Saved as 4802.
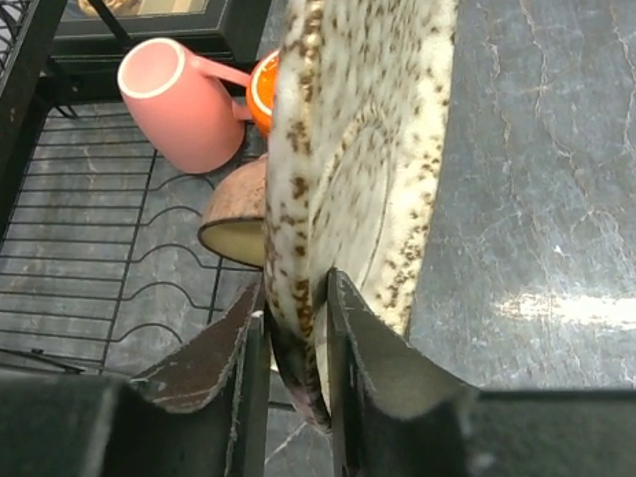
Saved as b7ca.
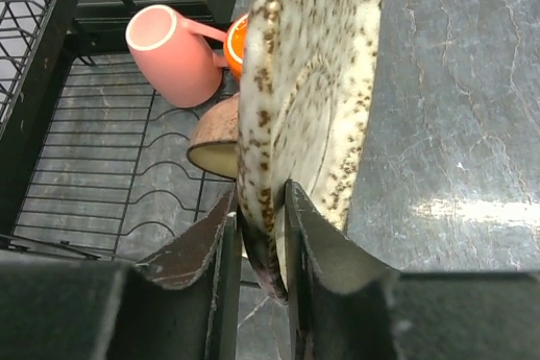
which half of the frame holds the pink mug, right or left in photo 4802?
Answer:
left
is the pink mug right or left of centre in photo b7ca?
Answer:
left
